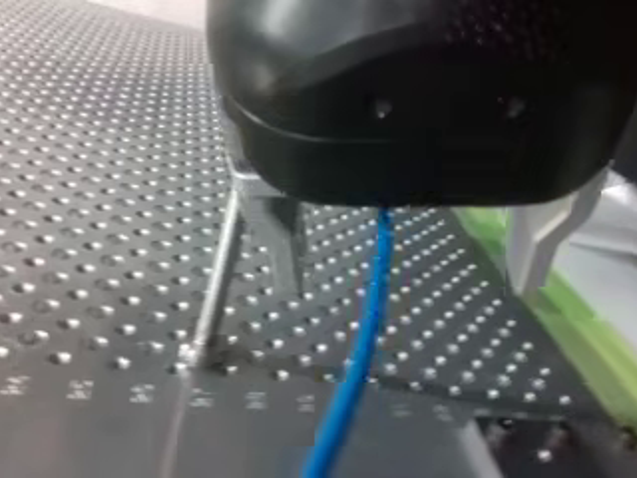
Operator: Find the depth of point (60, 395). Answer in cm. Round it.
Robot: ~21 cm
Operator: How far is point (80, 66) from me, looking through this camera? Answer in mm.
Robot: ~522 mm
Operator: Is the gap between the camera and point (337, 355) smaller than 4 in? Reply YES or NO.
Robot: NO
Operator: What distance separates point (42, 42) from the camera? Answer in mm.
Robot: ~549 mm
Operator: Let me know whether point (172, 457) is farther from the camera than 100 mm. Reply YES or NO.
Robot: YES
